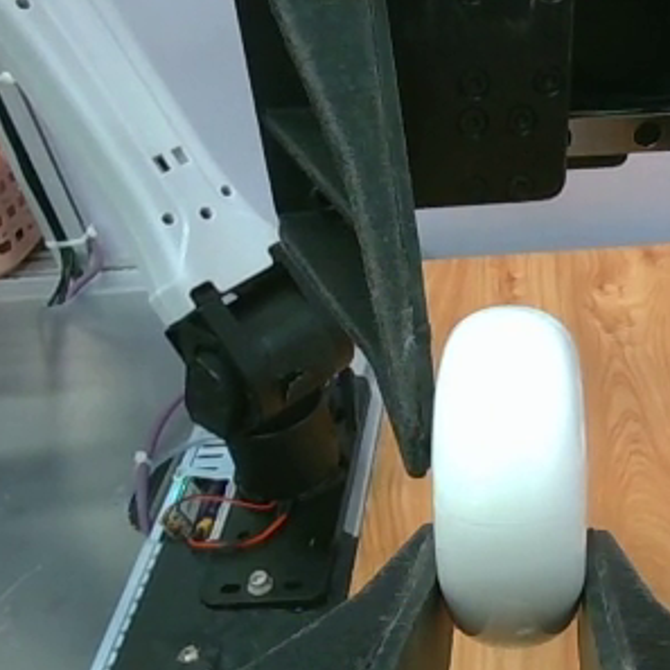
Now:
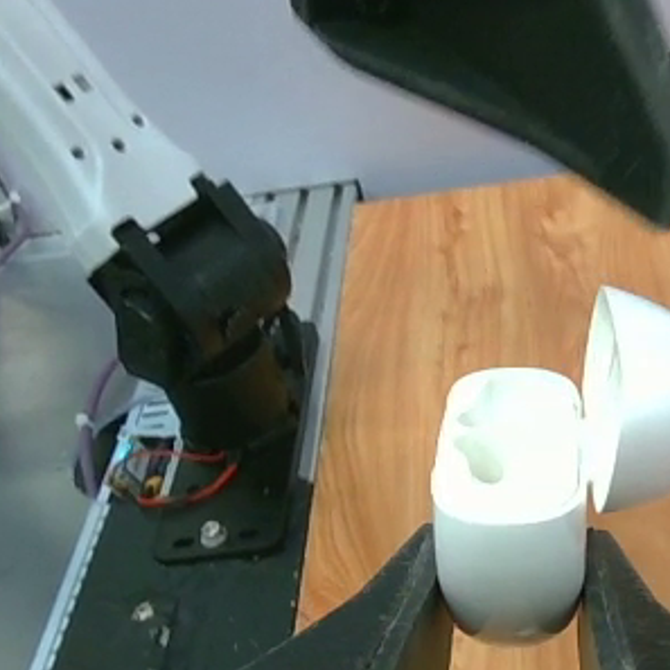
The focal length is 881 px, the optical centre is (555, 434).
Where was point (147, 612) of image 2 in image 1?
[192, 655]
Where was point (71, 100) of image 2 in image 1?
[167, 170]
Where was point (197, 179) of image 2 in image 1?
[274, 248]
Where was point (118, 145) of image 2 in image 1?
[205, 213]
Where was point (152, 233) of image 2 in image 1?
[227, 295]
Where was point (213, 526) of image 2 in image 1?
[260, 575]
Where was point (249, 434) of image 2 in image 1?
[300, 486]
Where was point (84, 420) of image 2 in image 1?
[143, 458]
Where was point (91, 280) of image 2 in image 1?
[167, 334]
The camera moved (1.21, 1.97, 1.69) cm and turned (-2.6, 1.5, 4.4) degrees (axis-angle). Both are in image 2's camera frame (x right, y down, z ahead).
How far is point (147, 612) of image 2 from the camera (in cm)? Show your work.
In image 1: (192, 655)
Lens distortion: small
With the camera's turn undone = (192, 655) rotated by (2.6, -1.5, -4.4) degrees = (186, 643)
Shift in x = 186 - 147 = 39 px
Pixels from centre = 186 - 555 = -369 px
Depth = (focal length * move right - pixels from centre * move ahead) / shift = (881 * 1.21 - (-369) * 1.69) / 39 = (1066.01 - (-623.61)) / 39 = 1689.62 / 39 = 43.3 cm
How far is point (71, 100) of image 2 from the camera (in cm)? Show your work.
In image 1: (167, 170)
Lens distortion: too large to triangulate
Depth ~ 39.5 cm
